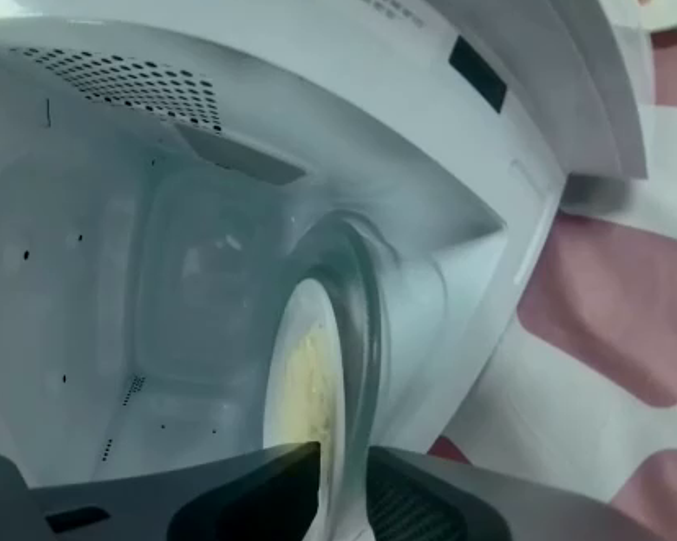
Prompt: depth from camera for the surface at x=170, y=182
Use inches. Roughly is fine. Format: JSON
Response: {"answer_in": 9}

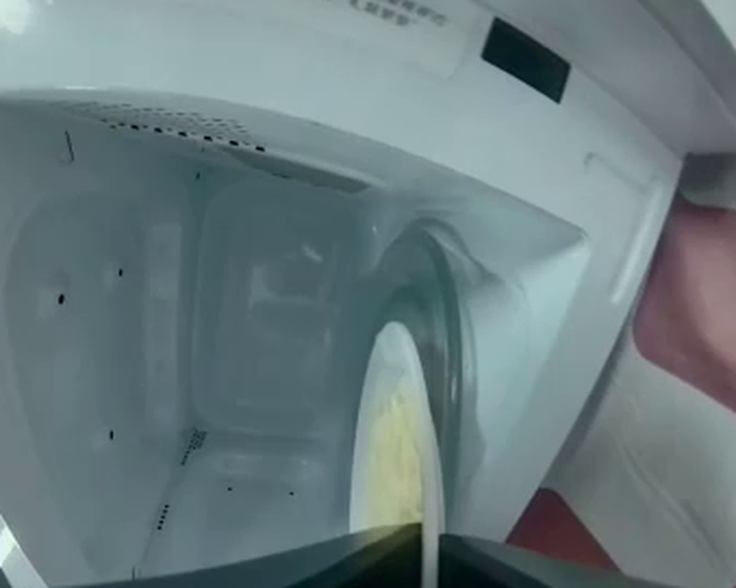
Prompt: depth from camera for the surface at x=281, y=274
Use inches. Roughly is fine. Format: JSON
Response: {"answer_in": 12}

